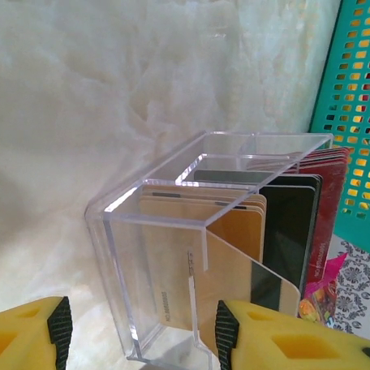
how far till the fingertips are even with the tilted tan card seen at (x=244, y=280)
Still 28 millimeters.
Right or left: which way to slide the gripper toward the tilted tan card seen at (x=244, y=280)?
Right, no doubt.
